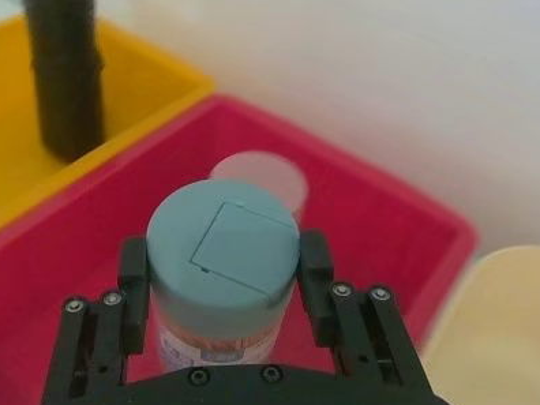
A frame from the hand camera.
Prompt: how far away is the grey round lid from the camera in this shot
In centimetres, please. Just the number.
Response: 16.6

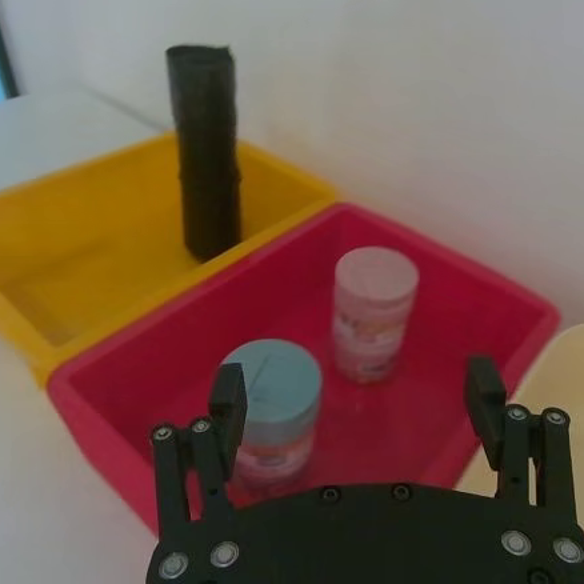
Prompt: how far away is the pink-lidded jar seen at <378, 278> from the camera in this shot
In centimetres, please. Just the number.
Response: 30.8

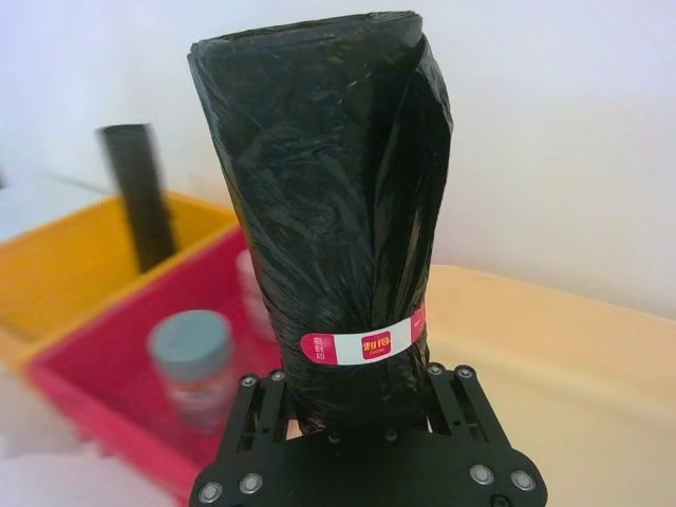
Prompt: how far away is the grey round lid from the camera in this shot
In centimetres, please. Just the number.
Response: 26.7

